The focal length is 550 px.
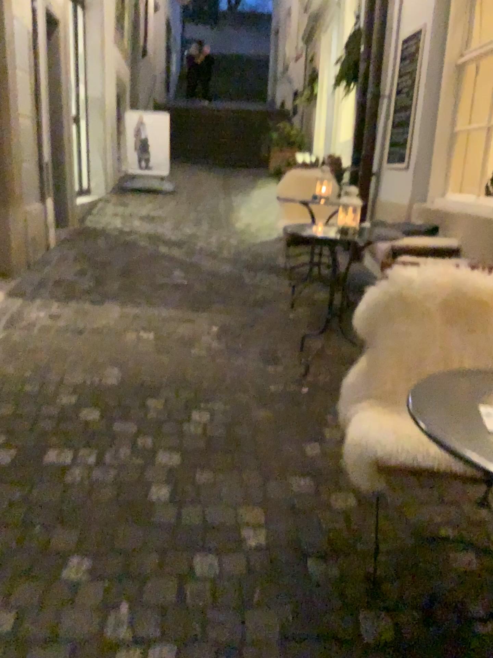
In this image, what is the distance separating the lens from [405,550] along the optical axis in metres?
1.75

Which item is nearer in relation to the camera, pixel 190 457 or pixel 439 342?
pixel 439 342

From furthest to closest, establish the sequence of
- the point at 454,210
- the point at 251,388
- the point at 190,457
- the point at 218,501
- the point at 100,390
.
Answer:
the point at 454,210
the point at 251,388
the point at 100,390
the point at 190,457
the point at 218,501

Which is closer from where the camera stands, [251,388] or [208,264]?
[251,388]

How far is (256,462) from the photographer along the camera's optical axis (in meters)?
2.15

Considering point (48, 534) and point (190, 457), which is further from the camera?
point (190, 457)

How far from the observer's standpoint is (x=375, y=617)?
4.93 ft

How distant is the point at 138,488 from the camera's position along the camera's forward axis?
1944 mm

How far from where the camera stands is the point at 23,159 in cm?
394

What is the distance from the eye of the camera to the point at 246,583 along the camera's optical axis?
1.60m

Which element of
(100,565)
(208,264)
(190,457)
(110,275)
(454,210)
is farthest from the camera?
(208,264)

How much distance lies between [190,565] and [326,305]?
1.65m

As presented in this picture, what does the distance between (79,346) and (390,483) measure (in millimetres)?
1805

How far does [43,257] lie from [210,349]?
205cm

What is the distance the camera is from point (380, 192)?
491 centimetres

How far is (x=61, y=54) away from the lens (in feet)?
15.8

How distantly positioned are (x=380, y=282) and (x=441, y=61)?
277 centimetres

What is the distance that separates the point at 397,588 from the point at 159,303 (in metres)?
2.51

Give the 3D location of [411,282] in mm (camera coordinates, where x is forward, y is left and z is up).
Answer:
(1705, -513, 121)

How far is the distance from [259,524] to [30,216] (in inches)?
123

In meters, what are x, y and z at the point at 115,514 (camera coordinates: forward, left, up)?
(1.82, 0.43, -0.64)

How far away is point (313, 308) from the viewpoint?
3.79 m

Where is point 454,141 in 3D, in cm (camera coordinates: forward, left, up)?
(399, -152, 131)
